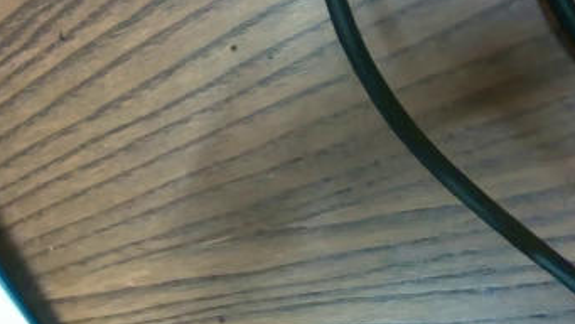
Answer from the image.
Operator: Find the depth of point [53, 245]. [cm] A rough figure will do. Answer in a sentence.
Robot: The camera is separated from point [53, 245] by 20 cm.
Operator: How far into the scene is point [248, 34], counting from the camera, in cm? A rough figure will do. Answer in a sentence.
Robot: In this image, the depth of point [248, 34] is roughly 16 cm.
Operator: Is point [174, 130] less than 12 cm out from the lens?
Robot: no
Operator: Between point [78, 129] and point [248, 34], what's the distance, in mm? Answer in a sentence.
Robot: Point [78, 129] and point [248, 34] sit about 69 mm from each other.
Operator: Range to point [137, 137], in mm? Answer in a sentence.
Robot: Point [137, 137] has a depth from the camera of 180 mm.
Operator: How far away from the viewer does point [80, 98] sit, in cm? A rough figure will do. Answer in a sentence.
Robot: From where the picture was taken, point [80, 98] is about 18 cm away.
